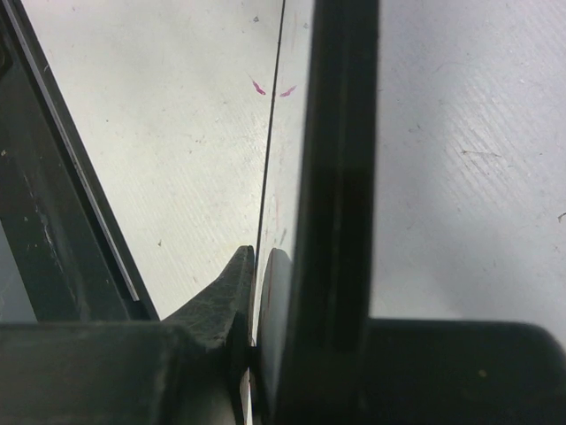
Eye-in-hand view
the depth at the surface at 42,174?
Roughly 421 millimetres.
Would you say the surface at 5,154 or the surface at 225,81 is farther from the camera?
The surface at 5,154.
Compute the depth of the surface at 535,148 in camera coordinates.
Roughly 233 millimetres.
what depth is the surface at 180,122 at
Roughly 343 millimetres.
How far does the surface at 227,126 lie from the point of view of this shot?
Roughly 322 millimetres.
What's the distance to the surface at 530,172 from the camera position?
Roughly 234 millimetres.
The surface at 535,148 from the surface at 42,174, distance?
Roughly 464 millimetres.
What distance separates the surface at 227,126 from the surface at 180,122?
Roughly 51 millimetres.
